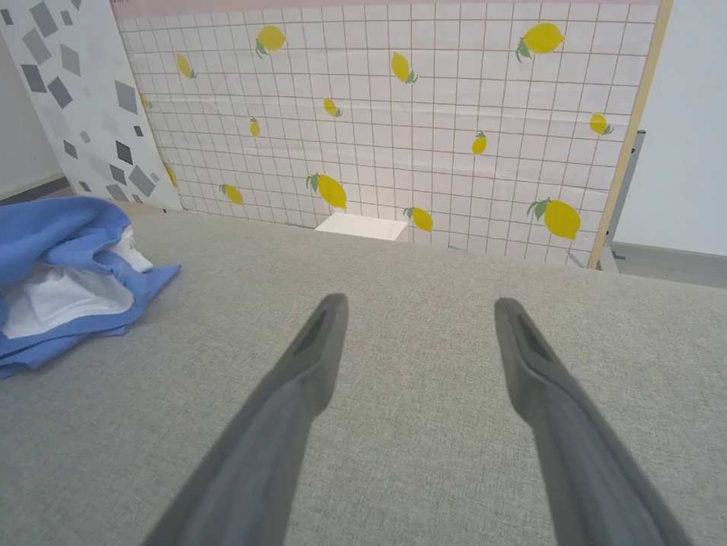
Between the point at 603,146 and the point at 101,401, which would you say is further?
the point at 603,146

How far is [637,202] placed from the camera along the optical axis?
2.870 feet

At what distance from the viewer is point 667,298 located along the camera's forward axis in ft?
1.036

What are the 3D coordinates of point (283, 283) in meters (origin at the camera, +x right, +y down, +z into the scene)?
(-0.075, 0.011, 0.372)

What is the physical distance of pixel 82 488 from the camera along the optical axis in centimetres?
22.0

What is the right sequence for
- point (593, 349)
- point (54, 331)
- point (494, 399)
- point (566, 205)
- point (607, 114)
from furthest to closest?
1. point (566, 205)
2. point (607, 114)
3. point (54, 331)
4. point (593, 349)
5. point (494, 399)

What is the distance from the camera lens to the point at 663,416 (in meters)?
0.213

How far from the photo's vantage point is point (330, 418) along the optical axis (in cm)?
23.7

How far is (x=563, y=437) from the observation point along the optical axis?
0.064 m

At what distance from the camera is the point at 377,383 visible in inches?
10.09

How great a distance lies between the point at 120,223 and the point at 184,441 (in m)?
0.234

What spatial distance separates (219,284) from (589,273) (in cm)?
37.2

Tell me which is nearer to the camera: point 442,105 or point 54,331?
point 54,331

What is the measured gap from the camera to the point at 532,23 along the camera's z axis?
648mm

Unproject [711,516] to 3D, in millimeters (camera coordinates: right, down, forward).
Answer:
(178, 126, 165)

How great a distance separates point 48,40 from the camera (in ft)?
3.769

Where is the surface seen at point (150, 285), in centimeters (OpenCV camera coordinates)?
(-19.5, 1.2, 36.7)

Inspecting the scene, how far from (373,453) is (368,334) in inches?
3.90

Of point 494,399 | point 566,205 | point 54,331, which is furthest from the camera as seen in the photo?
point 566,205

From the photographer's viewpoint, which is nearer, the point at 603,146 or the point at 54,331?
the point at 54,331

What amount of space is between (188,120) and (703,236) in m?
1.426

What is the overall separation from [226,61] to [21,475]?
0.975 metres

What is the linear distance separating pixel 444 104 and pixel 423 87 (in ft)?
0.184
